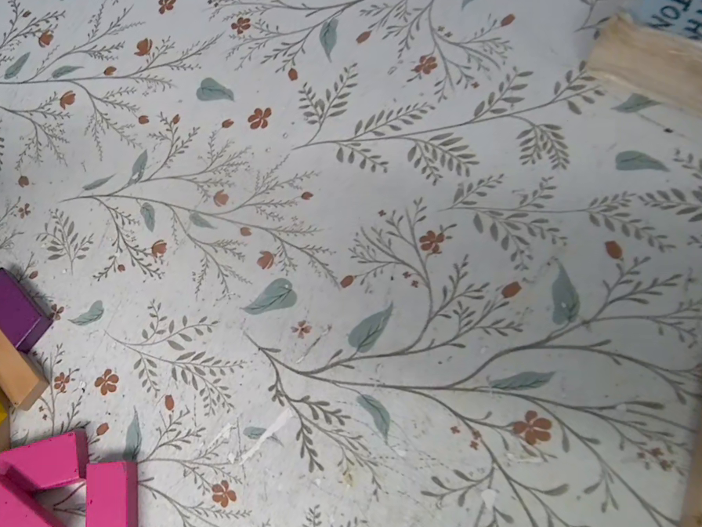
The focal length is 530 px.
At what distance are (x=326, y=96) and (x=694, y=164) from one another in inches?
7.87

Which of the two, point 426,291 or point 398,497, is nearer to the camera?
point 398,497

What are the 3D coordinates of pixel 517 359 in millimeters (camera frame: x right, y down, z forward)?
(80, 48, 309)

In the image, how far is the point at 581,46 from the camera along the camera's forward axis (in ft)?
1.231

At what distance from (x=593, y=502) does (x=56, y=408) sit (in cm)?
30.6

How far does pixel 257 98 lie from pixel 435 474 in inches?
10.15

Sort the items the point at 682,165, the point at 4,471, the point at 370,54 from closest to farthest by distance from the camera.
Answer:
the point at 4,471
the point at 682,165
the point at 370,54

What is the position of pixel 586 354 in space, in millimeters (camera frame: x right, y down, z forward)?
(110, 45, 308)

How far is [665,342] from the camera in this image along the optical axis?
0.309 meters

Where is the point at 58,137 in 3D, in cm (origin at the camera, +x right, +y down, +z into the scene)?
(-23.6, -9.9, 39.5)

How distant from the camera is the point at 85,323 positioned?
33.3 cm

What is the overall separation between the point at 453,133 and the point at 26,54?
365mm

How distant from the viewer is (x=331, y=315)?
32.4cm

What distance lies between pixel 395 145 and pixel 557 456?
0.187 meters

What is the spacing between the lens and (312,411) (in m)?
0.303

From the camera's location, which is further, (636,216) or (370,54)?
(370,54)

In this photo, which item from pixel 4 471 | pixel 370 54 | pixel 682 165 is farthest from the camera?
pixel 370 54

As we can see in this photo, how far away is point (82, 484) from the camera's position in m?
0.292

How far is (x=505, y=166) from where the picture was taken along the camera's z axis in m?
0.351

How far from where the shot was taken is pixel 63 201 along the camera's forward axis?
0.372 m

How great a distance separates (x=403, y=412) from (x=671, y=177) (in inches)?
6.93

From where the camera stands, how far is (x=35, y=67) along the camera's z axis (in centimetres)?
42.6

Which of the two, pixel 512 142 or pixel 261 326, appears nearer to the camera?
pixel 261 326
